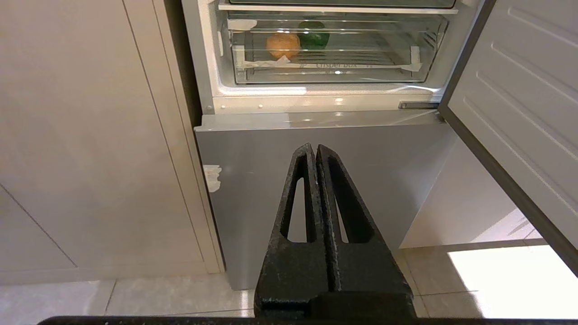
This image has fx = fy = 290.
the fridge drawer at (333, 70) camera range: 669 millimetres
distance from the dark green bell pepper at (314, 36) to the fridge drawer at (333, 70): 91 millimetres
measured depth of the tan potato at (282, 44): 614 millimetres
